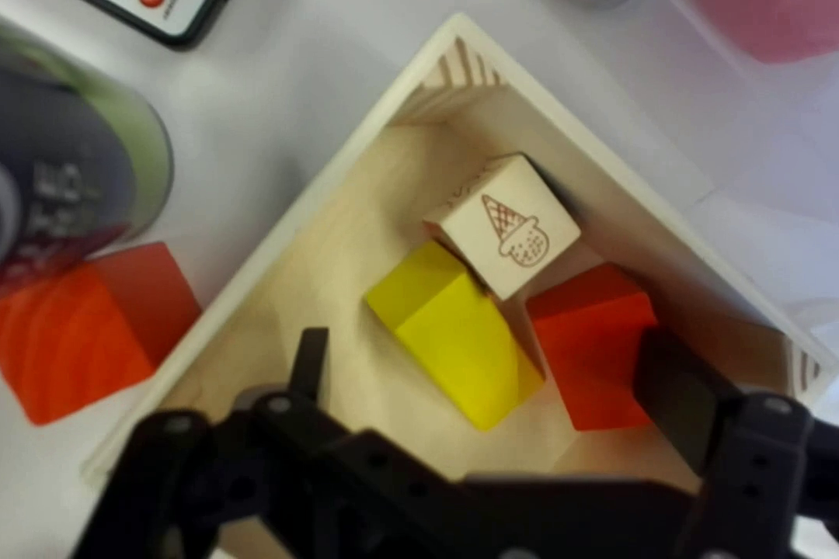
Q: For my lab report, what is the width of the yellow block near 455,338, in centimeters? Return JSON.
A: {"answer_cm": 3}
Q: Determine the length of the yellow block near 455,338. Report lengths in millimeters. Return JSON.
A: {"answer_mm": 55}
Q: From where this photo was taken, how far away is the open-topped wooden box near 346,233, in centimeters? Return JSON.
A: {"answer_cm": 18}
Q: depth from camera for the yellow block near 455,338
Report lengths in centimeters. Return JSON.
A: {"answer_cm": 16}
